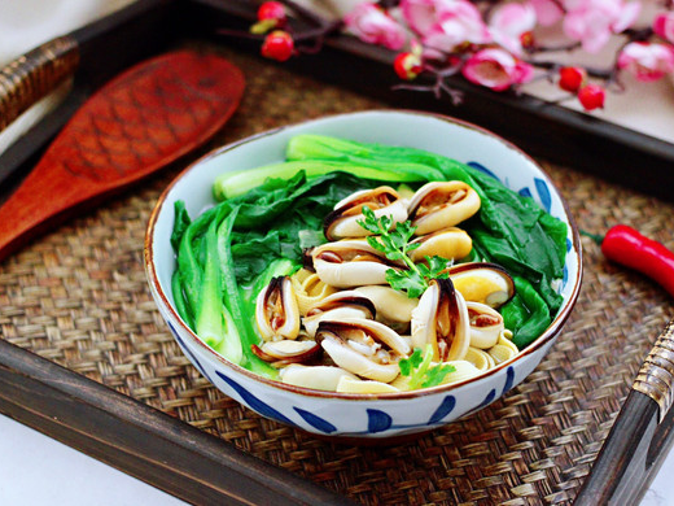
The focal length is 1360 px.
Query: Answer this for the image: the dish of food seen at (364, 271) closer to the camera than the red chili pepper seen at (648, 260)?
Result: yep
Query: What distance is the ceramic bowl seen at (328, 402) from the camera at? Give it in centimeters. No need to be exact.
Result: about 50 cm
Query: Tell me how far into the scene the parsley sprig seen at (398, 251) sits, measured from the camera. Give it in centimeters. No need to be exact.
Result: about 55 cm
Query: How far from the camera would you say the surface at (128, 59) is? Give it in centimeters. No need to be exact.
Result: about 76 cm
